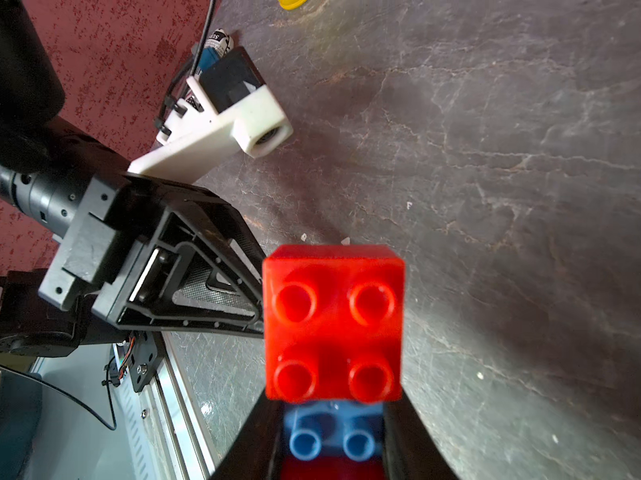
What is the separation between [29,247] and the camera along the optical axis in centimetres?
55.9

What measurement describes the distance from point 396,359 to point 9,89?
19.2 centimetres

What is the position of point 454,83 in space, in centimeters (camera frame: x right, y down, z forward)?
(10.4, -11.3, 20.4)

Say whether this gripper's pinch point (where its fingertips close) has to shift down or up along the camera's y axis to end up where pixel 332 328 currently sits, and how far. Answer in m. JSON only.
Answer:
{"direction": "up", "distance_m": 0.031}

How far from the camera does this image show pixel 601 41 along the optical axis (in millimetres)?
156

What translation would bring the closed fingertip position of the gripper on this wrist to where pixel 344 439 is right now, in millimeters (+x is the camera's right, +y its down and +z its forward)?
(4, -2, -28)

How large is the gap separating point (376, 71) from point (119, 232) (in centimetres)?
24.1

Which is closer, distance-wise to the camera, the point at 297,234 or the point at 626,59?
the point at 626,59

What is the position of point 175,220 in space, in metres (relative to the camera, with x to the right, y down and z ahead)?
(-0.073, -0.009, 0.137)

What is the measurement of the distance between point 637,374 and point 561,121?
0.131 metres

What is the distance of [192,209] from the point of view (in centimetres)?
14.4

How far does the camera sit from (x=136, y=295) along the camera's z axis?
138 mm

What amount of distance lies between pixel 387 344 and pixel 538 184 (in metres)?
0.164

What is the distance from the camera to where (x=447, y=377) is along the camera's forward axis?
6.68 inches

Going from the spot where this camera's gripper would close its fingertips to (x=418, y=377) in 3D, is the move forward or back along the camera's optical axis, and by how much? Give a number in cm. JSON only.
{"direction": "forward", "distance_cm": 8.3}

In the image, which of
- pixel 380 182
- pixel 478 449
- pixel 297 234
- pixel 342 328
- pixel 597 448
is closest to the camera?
pixel 342 328

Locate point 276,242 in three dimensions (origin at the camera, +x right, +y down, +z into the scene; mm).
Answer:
(-46, 2, 284)

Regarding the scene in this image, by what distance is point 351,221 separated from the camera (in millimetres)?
234

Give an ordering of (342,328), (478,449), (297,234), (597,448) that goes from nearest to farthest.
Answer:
1. (342,328)
2. (597,448)
3. (478,449)
4. (297,234)

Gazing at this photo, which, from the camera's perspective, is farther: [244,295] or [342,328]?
[244,295]

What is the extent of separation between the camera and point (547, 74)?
0.170 meters

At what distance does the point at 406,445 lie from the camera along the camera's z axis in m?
0.064

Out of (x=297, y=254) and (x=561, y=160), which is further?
(x=561, y=160)

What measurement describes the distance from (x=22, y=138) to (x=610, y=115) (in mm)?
321

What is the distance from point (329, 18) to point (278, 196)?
20.4cm

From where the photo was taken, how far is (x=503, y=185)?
17.2cm

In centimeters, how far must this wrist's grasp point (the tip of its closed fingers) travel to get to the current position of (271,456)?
3.0
